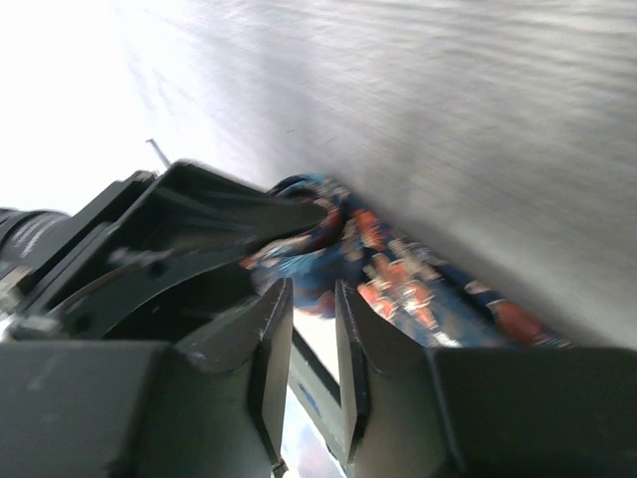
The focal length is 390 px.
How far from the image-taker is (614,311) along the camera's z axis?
0.100 m

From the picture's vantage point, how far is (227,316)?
0.596ft

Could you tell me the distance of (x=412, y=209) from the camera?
0.507ft

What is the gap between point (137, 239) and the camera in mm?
165

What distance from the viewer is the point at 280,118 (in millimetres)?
224

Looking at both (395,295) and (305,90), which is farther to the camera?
(305,90)

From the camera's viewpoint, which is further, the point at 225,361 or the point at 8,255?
the point at 8,255

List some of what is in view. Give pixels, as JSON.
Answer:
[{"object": "printed tie", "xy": [399, 278]}]

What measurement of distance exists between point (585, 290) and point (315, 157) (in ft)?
0.457

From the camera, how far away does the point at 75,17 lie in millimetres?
601

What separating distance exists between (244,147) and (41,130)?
571 millimetres

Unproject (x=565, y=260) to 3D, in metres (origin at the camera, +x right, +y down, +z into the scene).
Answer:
(0.068, 0.006, 0.107)

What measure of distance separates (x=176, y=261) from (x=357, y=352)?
0.319ft

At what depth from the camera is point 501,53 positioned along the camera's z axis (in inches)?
3.95

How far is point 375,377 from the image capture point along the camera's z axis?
6.1 centimetres

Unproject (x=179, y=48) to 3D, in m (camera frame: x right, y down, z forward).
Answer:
(-0.124, -0.168, 0.341)

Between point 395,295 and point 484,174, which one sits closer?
point 484,174

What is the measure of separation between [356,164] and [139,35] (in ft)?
1.380
